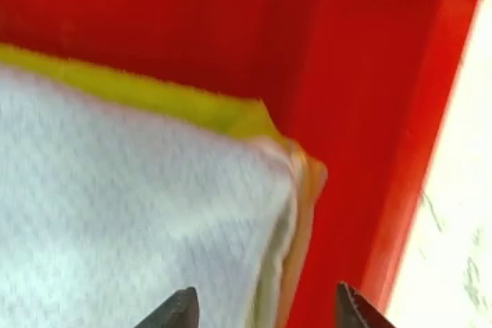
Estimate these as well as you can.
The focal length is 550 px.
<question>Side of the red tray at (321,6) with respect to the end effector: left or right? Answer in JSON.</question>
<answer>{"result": "right"}</answer>
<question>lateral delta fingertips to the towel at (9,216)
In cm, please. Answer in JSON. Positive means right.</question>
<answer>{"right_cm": -7.2}</answer>
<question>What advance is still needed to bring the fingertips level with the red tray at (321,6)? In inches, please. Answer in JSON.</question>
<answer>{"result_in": 4.8}</answer>
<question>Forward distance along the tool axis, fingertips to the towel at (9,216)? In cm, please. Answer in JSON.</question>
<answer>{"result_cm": 2.0}</answer>
